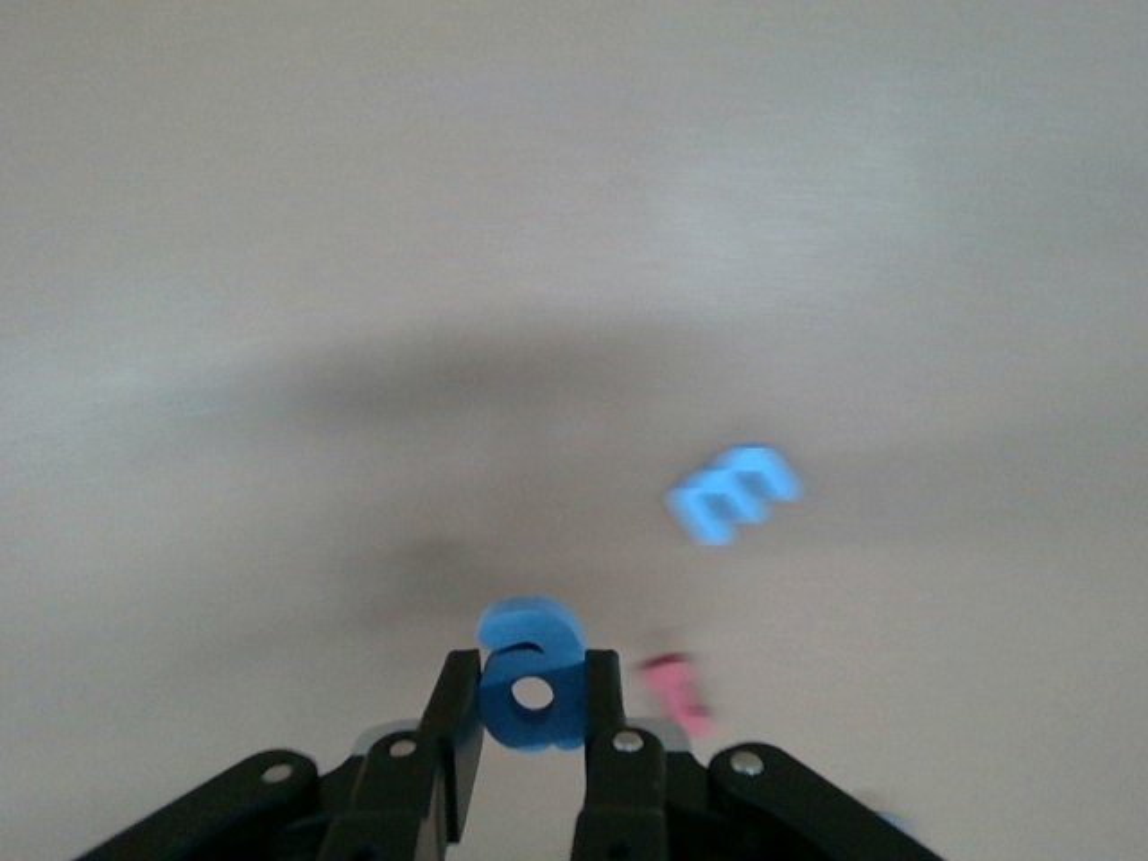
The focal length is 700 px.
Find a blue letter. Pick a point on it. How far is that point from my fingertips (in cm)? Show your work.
Where the fingertips would meet: at (532, 686), depth ≈ 16.4 cm
Blue letter: at (533, 673), depth ≈ 15.0 cm
Ahead = object depth - fingertip depth = 15.0 - 16.4 = -1.4 cm
Right of the fingertips ≈ 0.1 cm
Down from the fingertips ≈ -0.8 cm
Straight-line distance = √(ahead² + right² + down²) = √((-1.4)² + 0.1² + (-0.8)²) = 1.6 cm
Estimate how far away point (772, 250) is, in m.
0.231
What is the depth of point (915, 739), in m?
0.261
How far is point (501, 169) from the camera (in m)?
0.230
